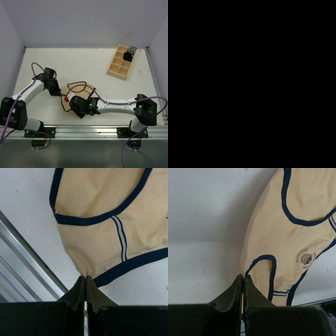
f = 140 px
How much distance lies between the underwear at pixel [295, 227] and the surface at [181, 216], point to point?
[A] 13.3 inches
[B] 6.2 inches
[B] 6.2 inches
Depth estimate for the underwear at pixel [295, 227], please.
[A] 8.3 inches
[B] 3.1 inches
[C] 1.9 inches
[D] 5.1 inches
[A] 8.3 inches
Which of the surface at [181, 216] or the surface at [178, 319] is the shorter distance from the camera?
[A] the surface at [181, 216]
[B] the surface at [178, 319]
[B] the surface at [178, 319]
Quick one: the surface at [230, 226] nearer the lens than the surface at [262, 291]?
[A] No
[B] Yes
[B] Yes
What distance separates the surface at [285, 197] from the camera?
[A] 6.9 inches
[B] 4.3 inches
[A] 6.9 inches
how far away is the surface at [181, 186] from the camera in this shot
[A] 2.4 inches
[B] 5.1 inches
[B] 5.1 inches
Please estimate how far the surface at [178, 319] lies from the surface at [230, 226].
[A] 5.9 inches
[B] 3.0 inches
[A] 5.9 inches
